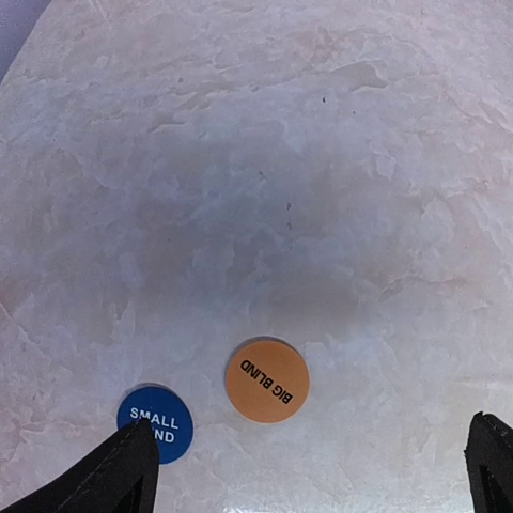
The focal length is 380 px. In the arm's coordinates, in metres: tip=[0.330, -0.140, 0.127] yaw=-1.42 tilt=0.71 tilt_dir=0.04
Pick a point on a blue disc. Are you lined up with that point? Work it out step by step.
Blue disc: pixel (153, 403)
Spot straight below the gripper: (291, 396)
Offset right in the image ≈ -0.082 m
Offset up in the image ≈ -0.006 m
Image right, in the arm's axes = (cos(yaw), sin(yaw)) = (cos(-1.42), sin(-1.42)) = (0.150, -0.989)
Image up, in the arm's axes = (-sin(yaw), cos(yaw)) = (0.989, 0.150)
Move = offset right × image right + offset up × image up = -0.082 × (0.150, -0.989) + (-0.006) × (0.989, 0.150) = (-0.018, 0.080) m
Goal = tip + move = (0.330, -0.140) + (-0.018, 0.080) = (0.312, -0.060) m
Distance to move = √((-0.018)² + 0.080²) = 0.082 m
Lined up (within 0.02 m)? 0.082 ≥ 0.02, so no
